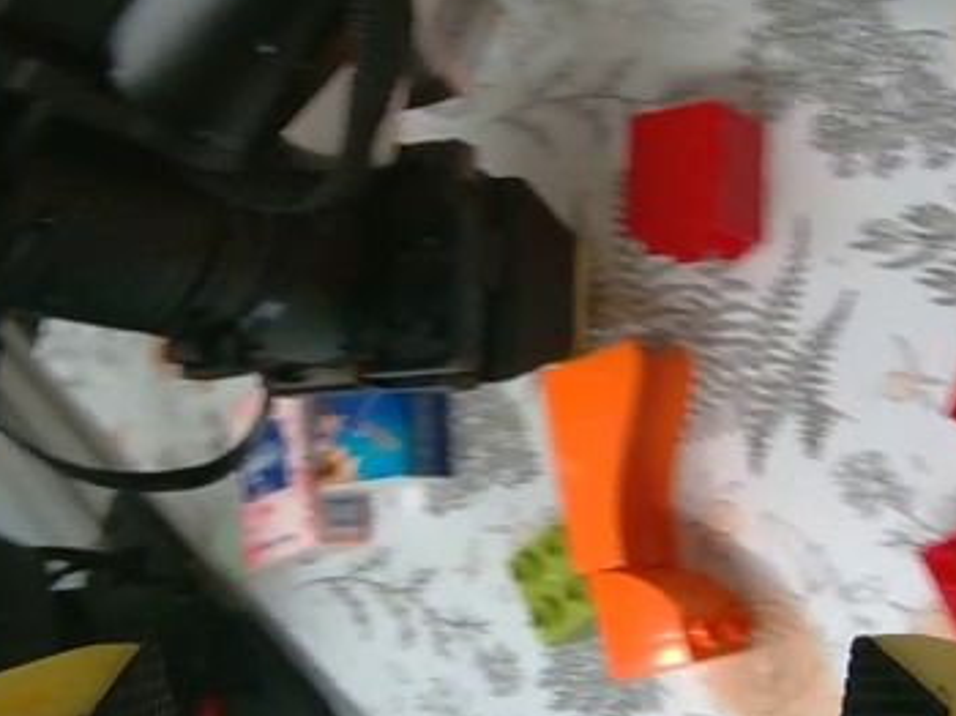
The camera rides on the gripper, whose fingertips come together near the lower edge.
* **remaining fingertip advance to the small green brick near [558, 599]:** 19.3 cm
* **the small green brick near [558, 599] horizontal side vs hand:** Right
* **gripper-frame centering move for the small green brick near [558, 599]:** 2.0 cm right, 16.1 cm down
